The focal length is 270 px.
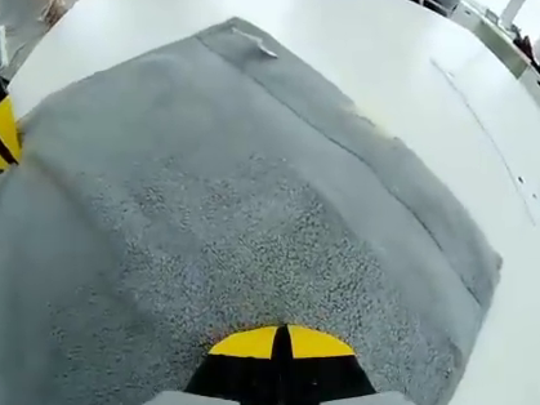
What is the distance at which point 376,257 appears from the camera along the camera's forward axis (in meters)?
0.141

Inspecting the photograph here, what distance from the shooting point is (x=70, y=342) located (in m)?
0.090

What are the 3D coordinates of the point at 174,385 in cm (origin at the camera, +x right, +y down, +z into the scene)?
(-4.2, 7.9, 9.3)

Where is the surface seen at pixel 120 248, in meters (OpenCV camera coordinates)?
(-0.073, 0.022, 0.117)

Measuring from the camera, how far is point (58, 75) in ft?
0.594

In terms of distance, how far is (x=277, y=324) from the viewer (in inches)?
4.54

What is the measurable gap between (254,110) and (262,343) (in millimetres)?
144

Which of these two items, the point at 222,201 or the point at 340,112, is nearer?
the point at 222,201

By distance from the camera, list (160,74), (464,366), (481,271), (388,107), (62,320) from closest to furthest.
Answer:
(62,320) < (464,366) < (481,271) < (160,74) < (388,107)

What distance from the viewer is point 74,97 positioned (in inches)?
6.41

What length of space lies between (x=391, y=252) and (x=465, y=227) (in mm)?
86

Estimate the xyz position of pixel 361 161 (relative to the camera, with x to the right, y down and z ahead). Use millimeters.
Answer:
(62, -28, 175)

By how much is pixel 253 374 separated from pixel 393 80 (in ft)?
0.984

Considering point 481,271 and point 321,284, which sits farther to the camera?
point 481,271

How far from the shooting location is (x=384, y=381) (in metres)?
0.108

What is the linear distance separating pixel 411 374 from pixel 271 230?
0.371ft

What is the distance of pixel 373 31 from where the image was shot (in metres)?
0.328

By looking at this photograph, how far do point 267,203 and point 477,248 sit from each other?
166 mm

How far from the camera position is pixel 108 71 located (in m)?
0.182

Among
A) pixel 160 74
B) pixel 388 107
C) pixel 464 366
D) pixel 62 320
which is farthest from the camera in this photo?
pixel 388 107

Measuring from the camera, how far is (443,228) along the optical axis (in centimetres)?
16.4

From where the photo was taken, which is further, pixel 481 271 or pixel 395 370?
pixel 481 271

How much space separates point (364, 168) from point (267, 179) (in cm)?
6.8
